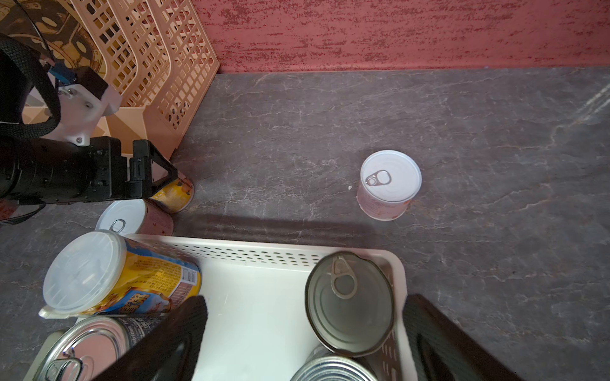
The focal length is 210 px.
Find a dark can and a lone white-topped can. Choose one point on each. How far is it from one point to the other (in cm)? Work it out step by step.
Dark can: at (349, 304), depth: about 17.8 cm
Lone white-topped can: at (389, 181), depth: about 27.9 cm
Offset in the image plane: about 12.3 cm
Depth offset = 27.9 - 17.8 = 10.1 cm
Straight-line distance = sqrt(offset in the image plane^2 + depth offset^2) = sqrt(12.3^2 + 10.1^2) = 15.9 cm
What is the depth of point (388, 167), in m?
0.287
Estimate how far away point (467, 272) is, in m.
0.270
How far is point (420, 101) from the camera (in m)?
0.412
